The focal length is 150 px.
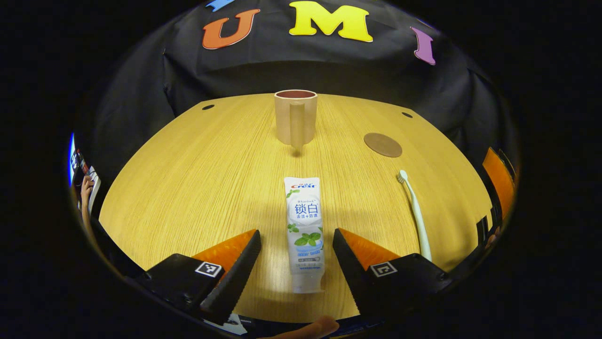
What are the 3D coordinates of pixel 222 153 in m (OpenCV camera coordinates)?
(-0.152, -0.042, 0.268)

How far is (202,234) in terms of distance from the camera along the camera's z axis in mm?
151

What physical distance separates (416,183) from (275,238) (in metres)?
0.263

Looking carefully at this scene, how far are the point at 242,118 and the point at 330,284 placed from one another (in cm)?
45.2

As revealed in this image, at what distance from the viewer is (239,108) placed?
0.447 meters

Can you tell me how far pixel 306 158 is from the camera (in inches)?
10.18

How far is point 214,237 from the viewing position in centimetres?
15.1

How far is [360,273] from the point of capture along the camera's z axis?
71 mm

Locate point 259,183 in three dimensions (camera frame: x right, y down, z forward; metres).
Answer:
(-0.060, 0.019, 0.216)

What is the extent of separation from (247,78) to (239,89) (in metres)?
0.073

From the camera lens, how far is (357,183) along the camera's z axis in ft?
0.720

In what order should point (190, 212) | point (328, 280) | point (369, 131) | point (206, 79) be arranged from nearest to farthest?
point (328, 280)
point (190, 212)
point (369, 131)
point (206, 79)

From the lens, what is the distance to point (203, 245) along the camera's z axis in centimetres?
14.0

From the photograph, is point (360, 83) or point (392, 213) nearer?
point (392, 213)

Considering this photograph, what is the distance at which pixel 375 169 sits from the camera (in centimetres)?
24.4

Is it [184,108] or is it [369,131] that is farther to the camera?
[184,108]

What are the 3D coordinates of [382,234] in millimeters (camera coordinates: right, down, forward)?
(107, 92, 159)

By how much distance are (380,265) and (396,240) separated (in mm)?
118

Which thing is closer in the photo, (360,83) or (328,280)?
(328,280)

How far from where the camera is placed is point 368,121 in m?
0.385

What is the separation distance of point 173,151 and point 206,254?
339 mm

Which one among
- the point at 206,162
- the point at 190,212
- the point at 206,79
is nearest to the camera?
the point at 190,212

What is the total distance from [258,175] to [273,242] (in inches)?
4.60
